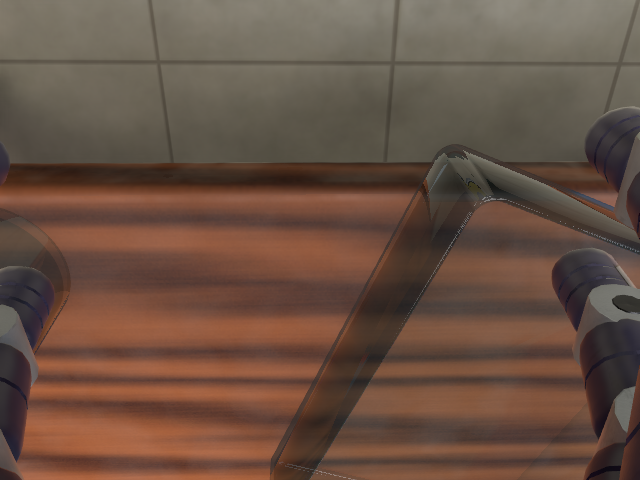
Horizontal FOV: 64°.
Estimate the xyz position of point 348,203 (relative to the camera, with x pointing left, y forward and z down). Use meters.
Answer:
(-0.017, 0.313, -0.022)

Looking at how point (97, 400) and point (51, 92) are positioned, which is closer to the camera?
point (97, 400)

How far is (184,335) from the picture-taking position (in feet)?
1.178

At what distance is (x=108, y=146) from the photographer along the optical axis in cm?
106.1

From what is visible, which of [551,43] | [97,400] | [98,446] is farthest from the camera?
[551,43]

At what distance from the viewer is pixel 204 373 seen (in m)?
0.377

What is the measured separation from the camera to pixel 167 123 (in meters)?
1.042

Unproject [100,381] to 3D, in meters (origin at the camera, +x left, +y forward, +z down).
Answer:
(0.161, 0.378, 0.104)

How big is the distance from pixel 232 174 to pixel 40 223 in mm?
119

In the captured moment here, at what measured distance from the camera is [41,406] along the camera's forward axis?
388 mm

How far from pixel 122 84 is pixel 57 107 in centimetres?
14.2

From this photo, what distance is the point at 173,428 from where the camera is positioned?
15.94 inches

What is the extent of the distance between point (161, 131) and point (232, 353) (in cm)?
78.9

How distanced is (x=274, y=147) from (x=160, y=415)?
754 mm

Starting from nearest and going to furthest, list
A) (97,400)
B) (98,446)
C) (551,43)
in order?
(97,400) → (98,446) → (551,43)

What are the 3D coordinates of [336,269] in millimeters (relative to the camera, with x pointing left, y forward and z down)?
(-11, 336, 19)

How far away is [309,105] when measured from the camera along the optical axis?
1034 mm

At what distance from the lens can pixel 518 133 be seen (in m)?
1.079

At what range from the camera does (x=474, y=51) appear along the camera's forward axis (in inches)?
39.13

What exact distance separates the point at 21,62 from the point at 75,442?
839 mm

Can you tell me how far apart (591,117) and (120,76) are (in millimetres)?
952

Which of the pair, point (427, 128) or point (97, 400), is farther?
point (427, 128)
